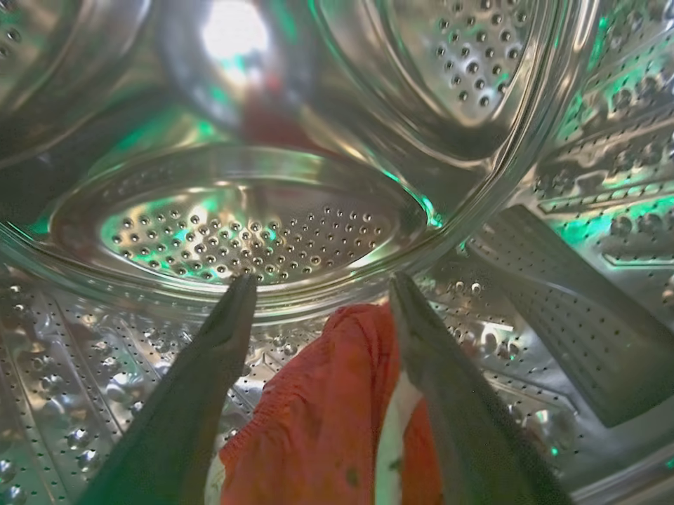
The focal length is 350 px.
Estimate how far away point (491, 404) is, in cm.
6.3
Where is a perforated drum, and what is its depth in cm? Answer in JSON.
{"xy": [251, 238], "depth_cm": 33.8}
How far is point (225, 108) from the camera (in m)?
0.261
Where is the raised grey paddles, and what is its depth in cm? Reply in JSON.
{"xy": [587, 330], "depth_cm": 18.8}
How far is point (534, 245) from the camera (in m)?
0.241
